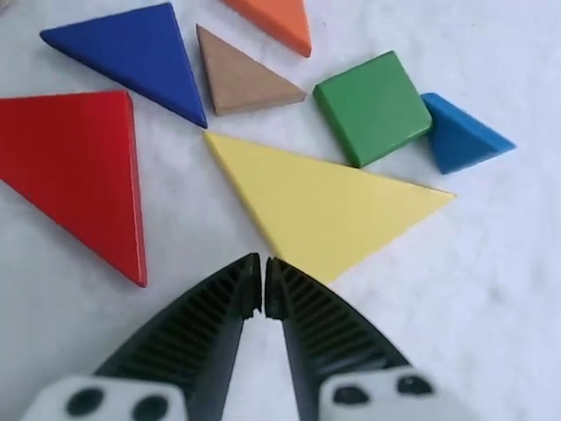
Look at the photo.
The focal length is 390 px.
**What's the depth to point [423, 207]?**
16.2 cm

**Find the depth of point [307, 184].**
15.6 cm

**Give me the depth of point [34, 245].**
14.0 cm

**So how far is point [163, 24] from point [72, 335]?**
11.8 cm

